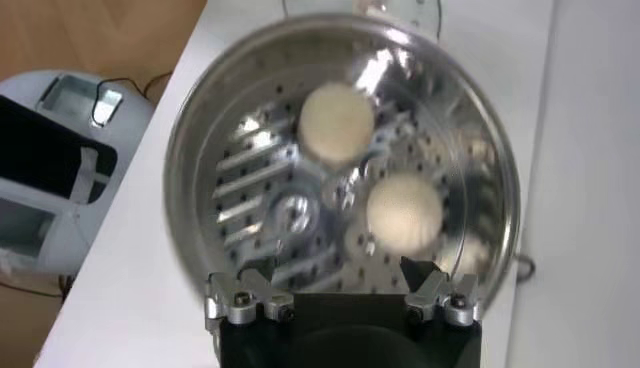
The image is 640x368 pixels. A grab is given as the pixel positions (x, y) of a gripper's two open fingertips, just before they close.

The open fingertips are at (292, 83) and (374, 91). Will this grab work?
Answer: No

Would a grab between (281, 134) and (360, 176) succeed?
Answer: No

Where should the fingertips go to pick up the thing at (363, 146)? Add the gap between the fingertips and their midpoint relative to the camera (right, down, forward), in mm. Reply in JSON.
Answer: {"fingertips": [[294, 108], [373, 147]], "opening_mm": 90, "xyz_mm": [11, -58, 335]}

